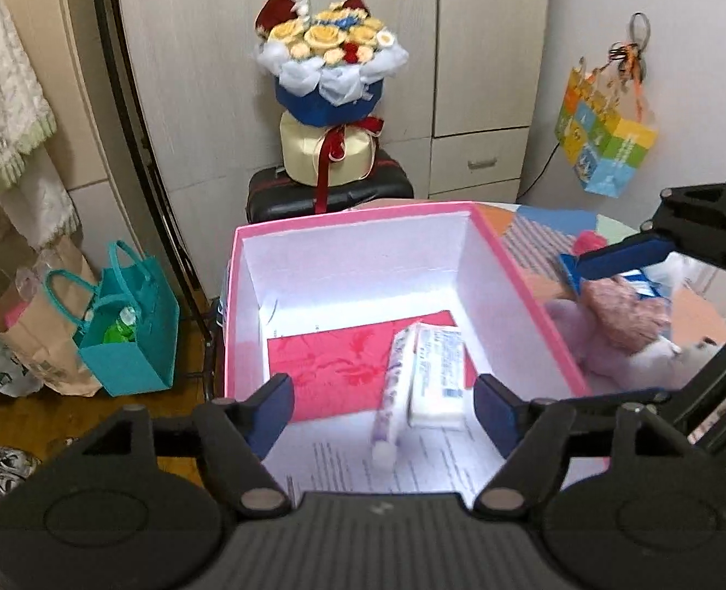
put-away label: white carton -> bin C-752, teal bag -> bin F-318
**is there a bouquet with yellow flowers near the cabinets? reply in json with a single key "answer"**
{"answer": "yes"}

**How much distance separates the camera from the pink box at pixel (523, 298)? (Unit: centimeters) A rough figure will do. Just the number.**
28

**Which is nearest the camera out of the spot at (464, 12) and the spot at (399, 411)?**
spot at (399, 411)

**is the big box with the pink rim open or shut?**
it's open

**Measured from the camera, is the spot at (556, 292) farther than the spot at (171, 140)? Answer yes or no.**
No.

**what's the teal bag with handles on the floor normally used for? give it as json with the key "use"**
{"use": "carrying things"}

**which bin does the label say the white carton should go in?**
bin C-752

